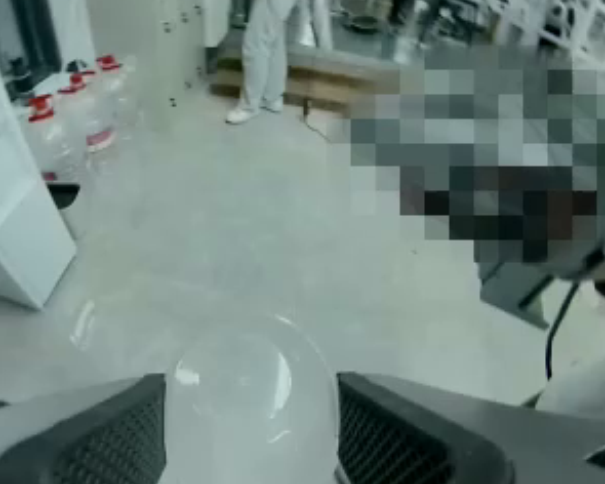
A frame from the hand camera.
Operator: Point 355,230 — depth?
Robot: 57.3 inches
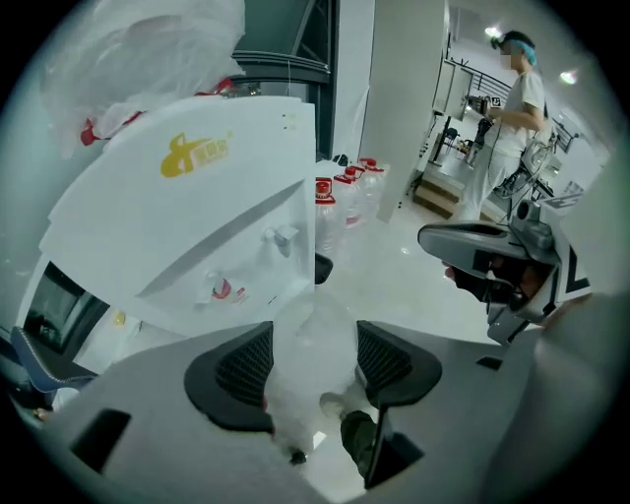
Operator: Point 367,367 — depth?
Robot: 2.9 inches
